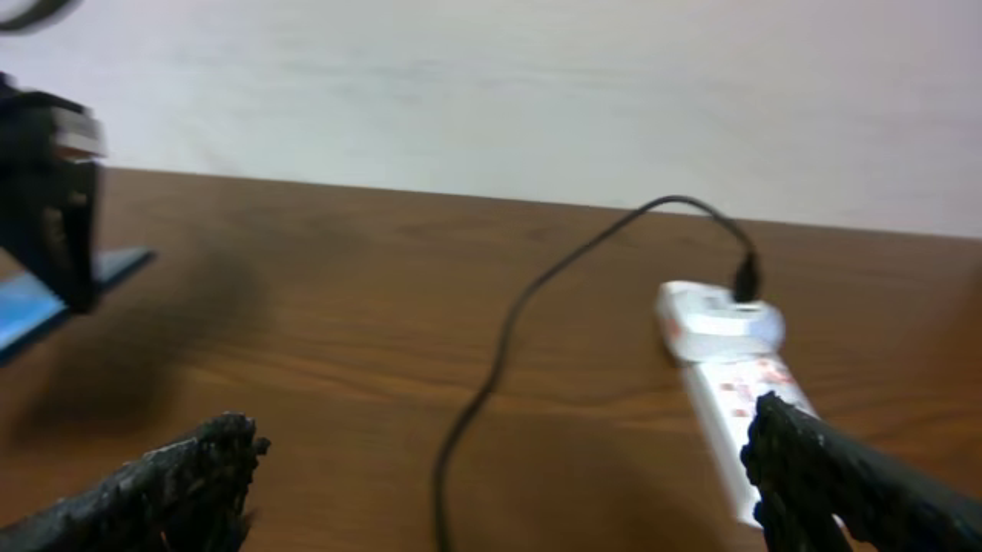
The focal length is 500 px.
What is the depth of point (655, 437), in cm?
30.6
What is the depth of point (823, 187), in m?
0.588
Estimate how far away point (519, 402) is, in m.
0.327
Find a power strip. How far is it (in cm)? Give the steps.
Location: (724, 335)
Edge pixels: (695, 412), (789, 374)
Span in pixels = √((789 − 695)² + (412 − 374)²) = 101 px
Real span ≈ 6.6 cm
Depth = focal length × real span / span in pixels = 500 × 6.6 / 101 = 32.7 cm
